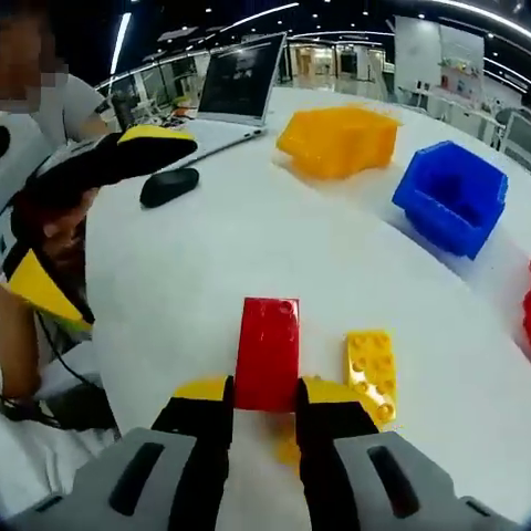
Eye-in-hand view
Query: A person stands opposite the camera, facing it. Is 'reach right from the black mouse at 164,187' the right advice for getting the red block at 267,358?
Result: No.
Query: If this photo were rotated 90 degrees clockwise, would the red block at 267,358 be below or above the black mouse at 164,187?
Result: Below.
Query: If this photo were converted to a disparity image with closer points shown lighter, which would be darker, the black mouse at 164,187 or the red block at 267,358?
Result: The black mouse.
